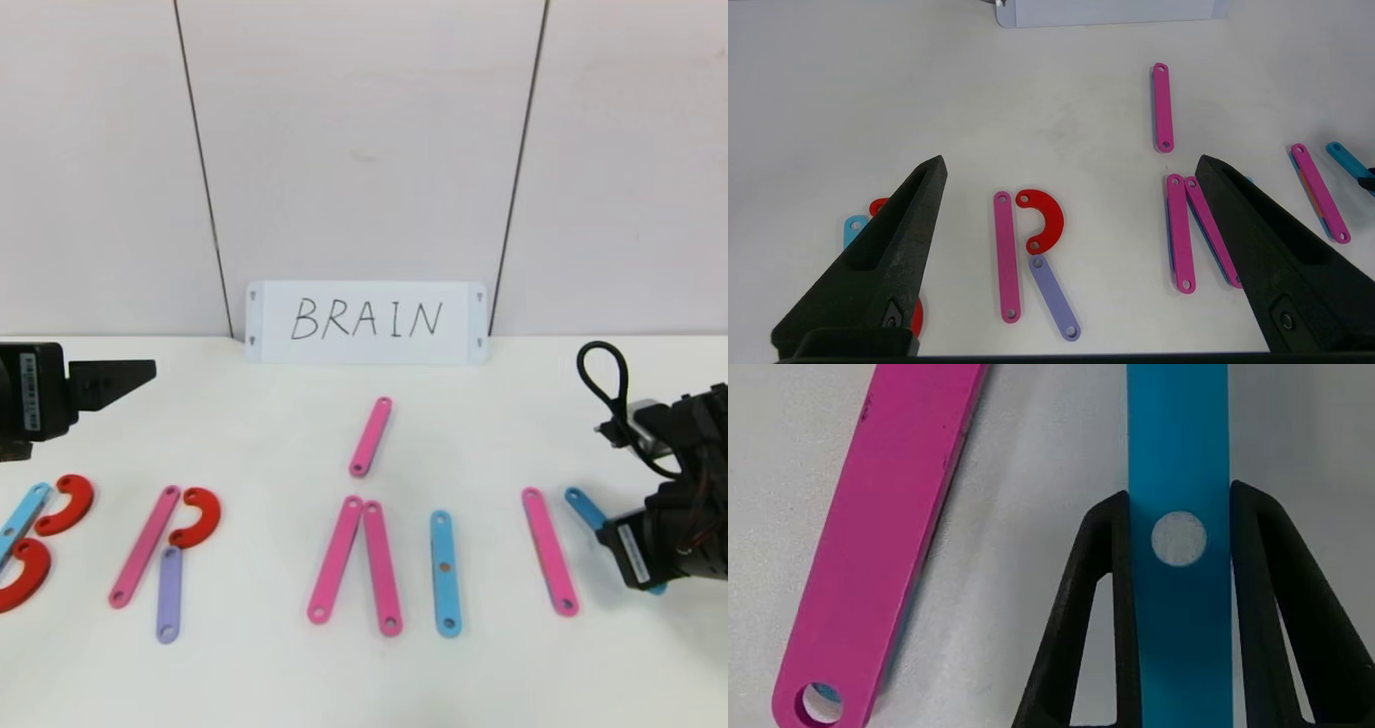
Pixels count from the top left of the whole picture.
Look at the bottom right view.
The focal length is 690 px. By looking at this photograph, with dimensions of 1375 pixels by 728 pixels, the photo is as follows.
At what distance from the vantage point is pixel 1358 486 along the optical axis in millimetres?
141

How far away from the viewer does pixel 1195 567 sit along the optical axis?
126 mm

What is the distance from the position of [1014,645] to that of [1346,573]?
0.072 m

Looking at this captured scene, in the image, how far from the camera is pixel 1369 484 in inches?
5.52

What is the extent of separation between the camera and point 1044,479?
146 mm

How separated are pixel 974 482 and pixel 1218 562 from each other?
5.4 cm

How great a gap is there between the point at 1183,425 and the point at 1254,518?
0.073ft

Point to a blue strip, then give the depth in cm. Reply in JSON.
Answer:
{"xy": [1175, 373], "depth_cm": 12.5}

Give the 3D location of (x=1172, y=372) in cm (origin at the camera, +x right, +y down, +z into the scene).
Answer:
(2.2, -3.2, 12.5)

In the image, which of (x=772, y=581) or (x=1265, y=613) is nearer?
(x=1265, y=613)

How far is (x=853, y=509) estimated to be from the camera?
0.464 feet

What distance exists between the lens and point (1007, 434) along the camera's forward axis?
0.146 meters

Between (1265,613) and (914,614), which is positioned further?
(914,614)

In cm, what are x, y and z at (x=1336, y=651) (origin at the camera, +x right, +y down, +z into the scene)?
(4.0, 1.5, 9.3)

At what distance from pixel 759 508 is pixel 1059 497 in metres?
0.062

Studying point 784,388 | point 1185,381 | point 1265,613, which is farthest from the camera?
point 784,388

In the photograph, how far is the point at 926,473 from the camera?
139 mm

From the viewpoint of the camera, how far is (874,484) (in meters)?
0.140
